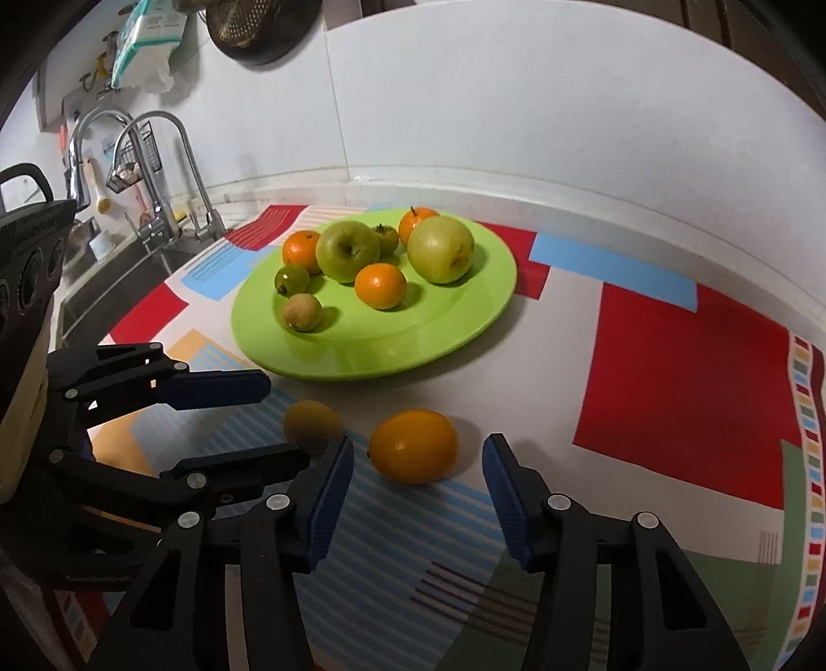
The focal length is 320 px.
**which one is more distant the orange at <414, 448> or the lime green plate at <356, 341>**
the lime green plate

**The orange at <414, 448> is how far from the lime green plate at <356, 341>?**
3.7 inches

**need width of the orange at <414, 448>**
1.5 inches

